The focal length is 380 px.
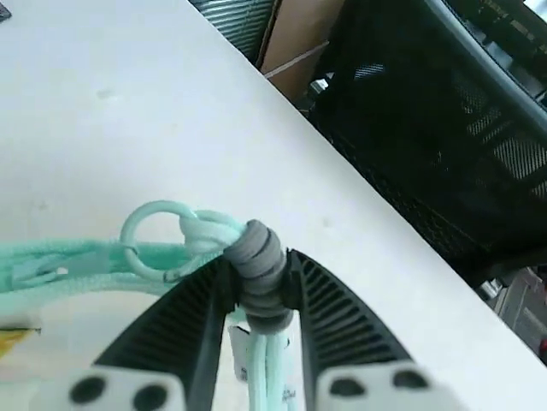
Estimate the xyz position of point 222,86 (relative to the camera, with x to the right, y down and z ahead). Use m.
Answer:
(-0.078, -0.155, 0.502)

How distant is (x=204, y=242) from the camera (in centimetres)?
12.7

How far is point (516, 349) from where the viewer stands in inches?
18.04

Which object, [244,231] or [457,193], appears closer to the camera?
[244,231]

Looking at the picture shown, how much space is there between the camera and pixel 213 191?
16.17 inches

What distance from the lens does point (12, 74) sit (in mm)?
390

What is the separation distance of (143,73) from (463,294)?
0.469m

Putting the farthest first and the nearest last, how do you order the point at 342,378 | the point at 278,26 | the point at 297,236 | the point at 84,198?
the point at 278,26
the point at 297,236
the point at 84,198
the point at 342,378

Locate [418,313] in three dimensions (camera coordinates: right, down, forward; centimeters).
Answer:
(15.1, 12.0, 43.1)

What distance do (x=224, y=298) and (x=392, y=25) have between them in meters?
0.502

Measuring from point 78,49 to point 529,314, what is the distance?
67.44 inches

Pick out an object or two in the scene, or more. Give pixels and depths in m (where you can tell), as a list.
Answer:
- mint ring [149, 235]
- grey ribbed toggle [256, 266]: 0.125 m
- black mesh crate [445, 129]

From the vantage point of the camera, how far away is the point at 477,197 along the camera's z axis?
573 millimetres

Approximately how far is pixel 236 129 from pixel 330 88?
255 mm

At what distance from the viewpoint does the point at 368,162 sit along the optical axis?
0.666m

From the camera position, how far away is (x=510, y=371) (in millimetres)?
437

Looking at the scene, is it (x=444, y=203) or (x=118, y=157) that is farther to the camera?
(x=444, y=203)

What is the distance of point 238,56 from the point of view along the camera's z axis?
54.8 centimetres
